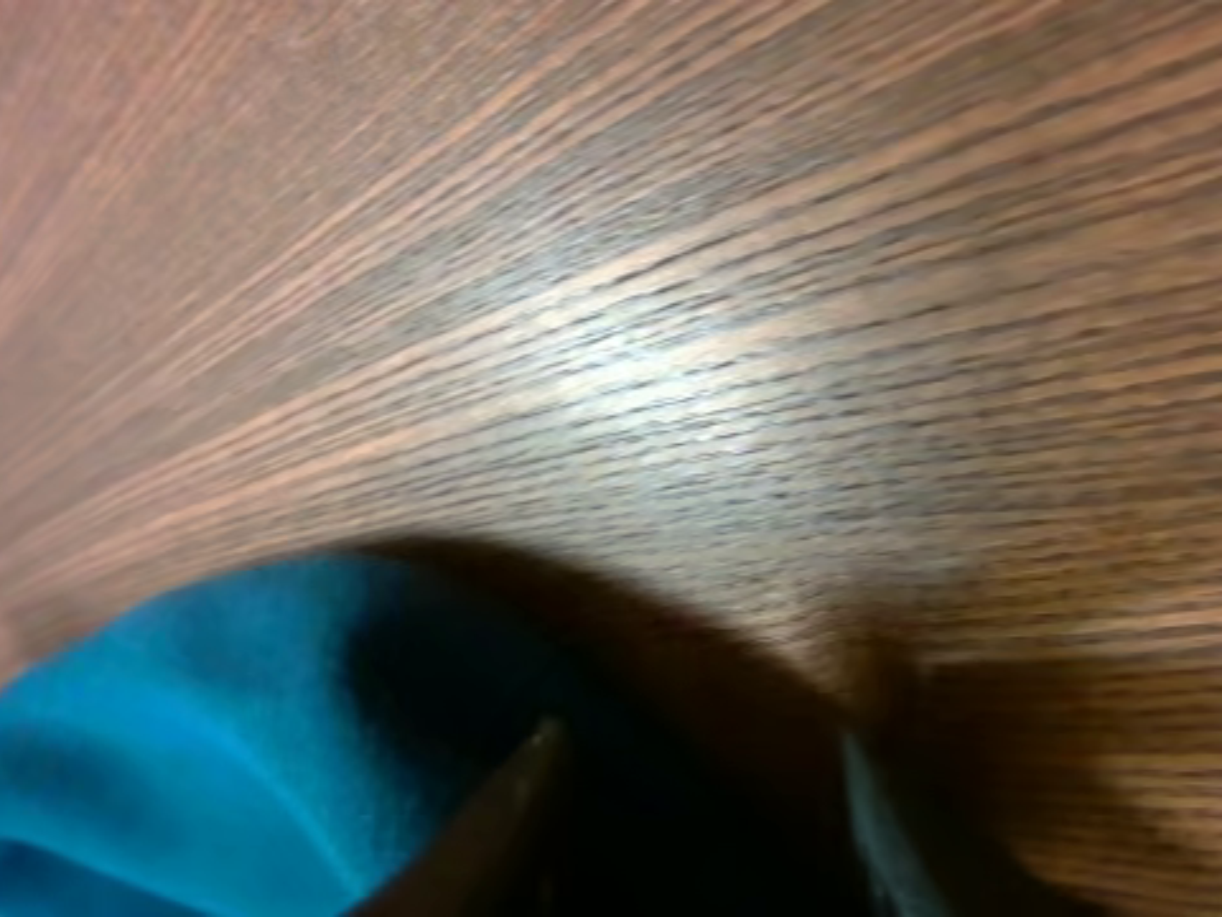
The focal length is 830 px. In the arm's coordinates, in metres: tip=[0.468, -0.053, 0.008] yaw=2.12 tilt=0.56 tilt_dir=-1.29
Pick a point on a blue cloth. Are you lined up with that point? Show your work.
Blue cloth: pixel (217, 767)
Where the gripper would land: (797, 687)
Gap right in the picture ≈ -0.089 m
Gap up in the picture ≈ -0.027 m
Picture right, in the arm's axes = (cos(yaw), sin(yaw)) = (cos(2.12), sin(2.12)) = (-0.522, 0.853)
Picture up, in the arm's axes = (-sin(yaw), cos(yaw)) = (-0.853, -0.522)
Move = gap right × picture right + gap up × picture up = -0.089 × (-0.522, 0.853) + (-0.027) × (-0.853, -0.522) = (0.069, -0.062) m
Goal = tip + move = (0.468, -0.053) + (0.069, -0.062) = (0.537, -0.115) m
Distance to move = √(0.069² + (-0.062)²) = 0.093 m
Lined up (within 0.02 m)? 0.093 ≥ 0.02, so no
